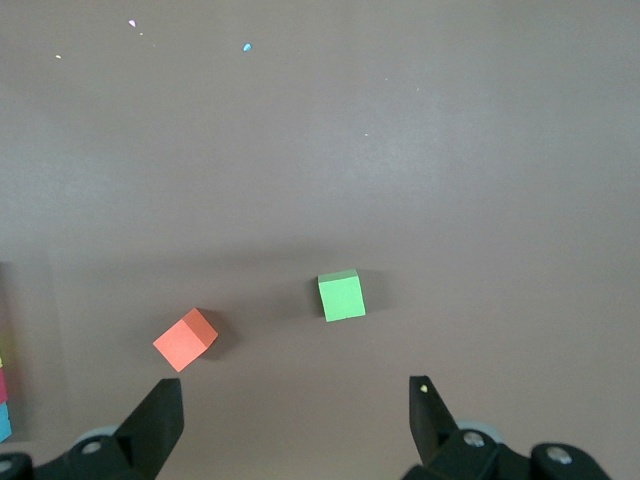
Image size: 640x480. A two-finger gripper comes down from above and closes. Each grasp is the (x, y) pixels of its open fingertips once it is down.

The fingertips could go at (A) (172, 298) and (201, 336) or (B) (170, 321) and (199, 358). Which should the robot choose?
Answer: B

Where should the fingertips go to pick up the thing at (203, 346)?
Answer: [[178, 314], [197, 361]]

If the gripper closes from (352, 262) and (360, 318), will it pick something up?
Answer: Yes

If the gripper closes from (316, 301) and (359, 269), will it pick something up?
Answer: Yes

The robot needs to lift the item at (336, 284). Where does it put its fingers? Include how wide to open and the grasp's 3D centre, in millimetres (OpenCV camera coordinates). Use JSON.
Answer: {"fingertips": [[316, 298], [367, 288]], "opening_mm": 79, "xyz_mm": [30, 79, 593]}

